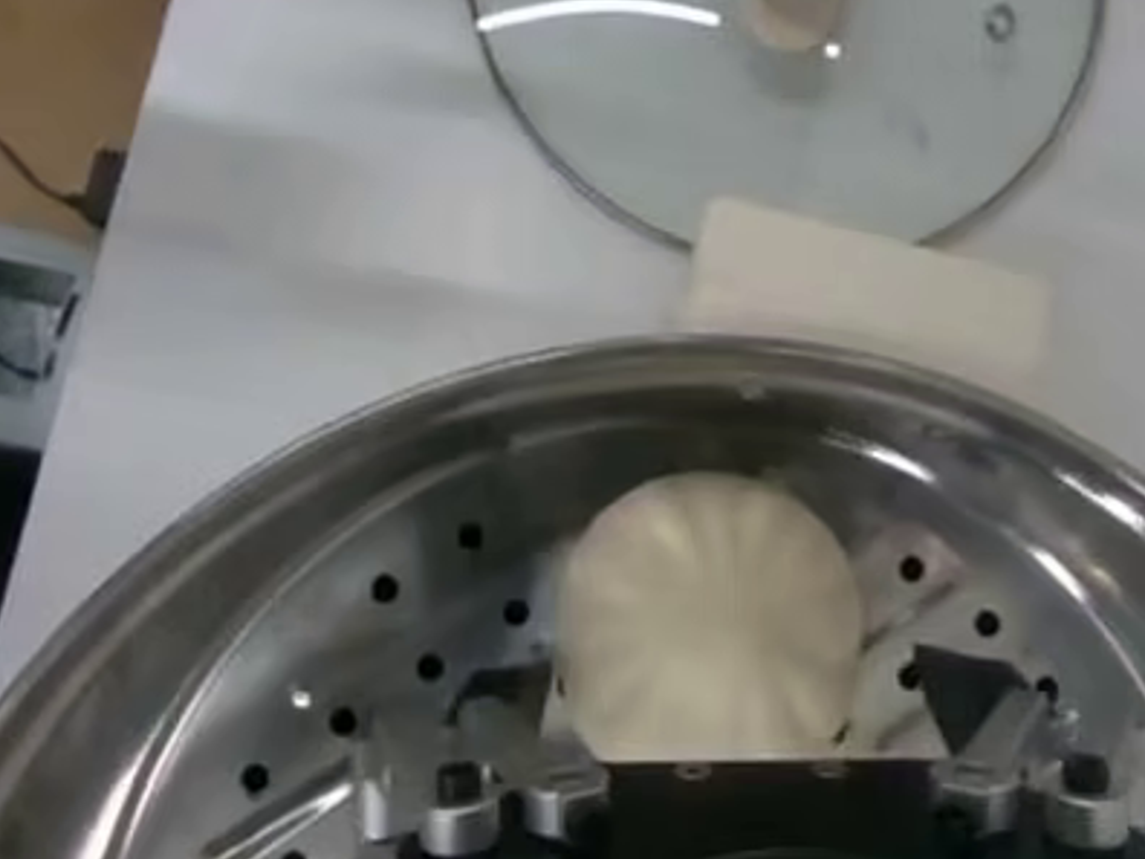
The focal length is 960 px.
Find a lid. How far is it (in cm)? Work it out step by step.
Position in the image: (819, 62)
Edges: (492, 73), (1085, 73)
Span in pixels = 1085 - 492 = 593 px
Real span ≈ 25.8 cm
Distance from the camera = focal length × real span / span in pixels = 960 × 25.8 / 593 = 41.8 cm
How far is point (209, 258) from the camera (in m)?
0.40
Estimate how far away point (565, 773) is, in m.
0.15
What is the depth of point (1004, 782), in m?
0.15
